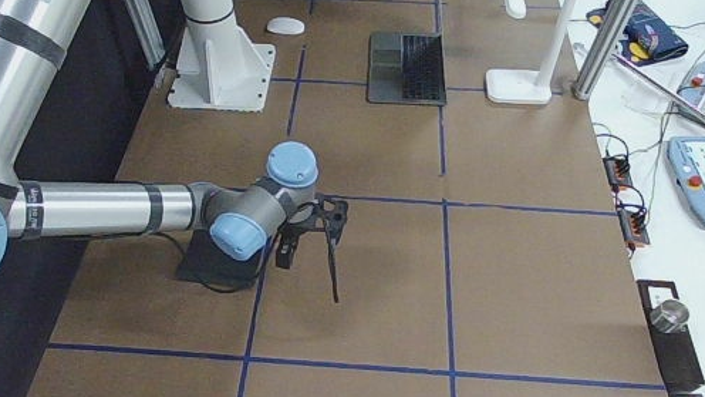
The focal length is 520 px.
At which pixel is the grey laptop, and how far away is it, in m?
(401, 69), 1.496 m
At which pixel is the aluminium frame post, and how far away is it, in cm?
(601, 53), 131.5 cm
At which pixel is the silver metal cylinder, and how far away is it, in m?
(671, 316), 1.082 m
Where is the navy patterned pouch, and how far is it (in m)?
(647, 39), 1.715 m
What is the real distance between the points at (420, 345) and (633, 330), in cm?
43.3
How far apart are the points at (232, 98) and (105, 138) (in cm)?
36.6
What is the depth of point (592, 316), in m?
1.07
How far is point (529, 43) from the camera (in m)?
1.58
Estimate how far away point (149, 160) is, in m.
1.31
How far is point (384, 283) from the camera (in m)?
1.12
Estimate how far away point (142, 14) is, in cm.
131.7
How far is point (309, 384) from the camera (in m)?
0.99
